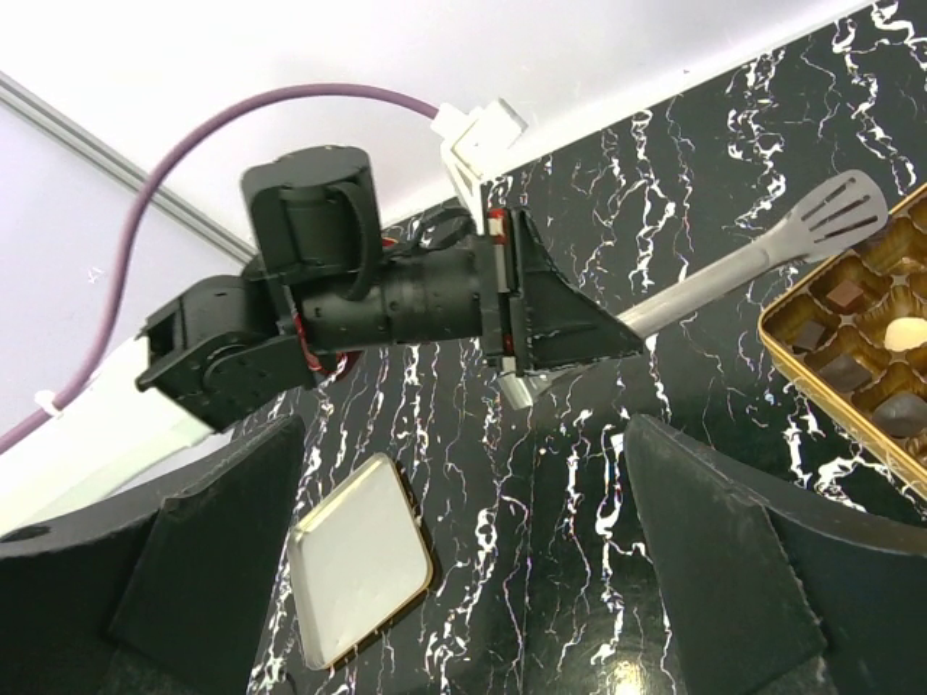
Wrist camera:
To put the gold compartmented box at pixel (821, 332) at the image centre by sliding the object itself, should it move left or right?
left
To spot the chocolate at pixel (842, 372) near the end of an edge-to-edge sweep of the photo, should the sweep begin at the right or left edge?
left
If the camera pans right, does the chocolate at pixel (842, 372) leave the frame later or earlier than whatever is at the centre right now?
later
